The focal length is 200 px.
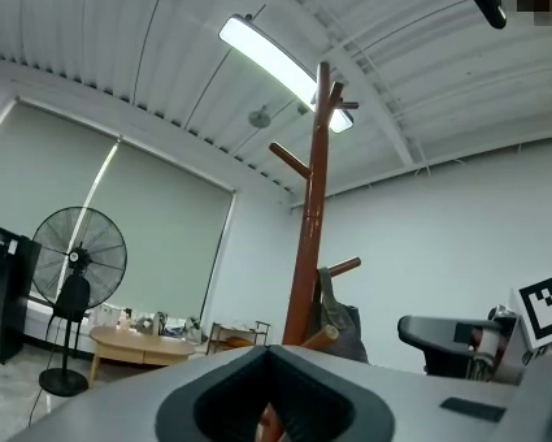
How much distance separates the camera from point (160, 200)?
2249 mm

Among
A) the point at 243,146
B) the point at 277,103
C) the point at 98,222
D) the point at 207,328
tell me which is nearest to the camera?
the point at 98,222

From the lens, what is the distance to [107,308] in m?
1.50

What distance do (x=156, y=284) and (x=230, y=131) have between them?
204.2 centimetres

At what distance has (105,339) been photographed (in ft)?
3.55

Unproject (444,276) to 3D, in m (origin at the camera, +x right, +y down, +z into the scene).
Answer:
(1.519, 0.437, 1.411)

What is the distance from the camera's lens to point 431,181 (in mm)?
1839

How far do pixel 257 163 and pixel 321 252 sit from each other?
1.54 meters

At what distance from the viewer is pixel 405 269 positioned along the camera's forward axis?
1.71 m

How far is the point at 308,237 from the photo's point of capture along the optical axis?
0.29m

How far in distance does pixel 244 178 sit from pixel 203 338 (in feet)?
7.38

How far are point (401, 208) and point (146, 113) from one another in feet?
10.54

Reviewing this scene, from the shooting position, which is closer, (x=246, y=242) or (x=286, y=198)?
(x=246, y=242)

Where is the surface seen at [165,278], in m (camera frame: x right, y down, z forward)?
(-1.335, 0.670, 2.087)

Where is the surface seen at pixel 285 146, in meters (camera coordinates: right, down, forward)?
(0.115, -0.926, 2.402)

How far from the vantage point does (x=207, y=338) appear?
2.02 metres

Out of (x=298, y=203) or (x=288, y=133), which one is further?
(x=298, y=203)

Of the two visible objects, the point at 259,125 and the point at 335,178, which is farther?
the point at 335,178

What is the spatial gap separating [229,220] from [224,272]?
726mm

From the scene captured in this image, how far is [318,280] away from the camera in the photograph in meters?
0.28

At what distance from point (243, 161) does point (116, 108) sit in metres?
1.81

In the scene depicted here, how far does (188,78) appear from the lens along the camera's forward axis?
167.1 cm

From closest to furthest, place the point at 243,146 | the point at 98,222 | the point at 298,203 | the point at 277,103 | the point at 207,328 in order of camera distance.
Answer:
the point at 98,222, the point at 277,103, the point at 207,328, the point at 243,146, the point at 298,203
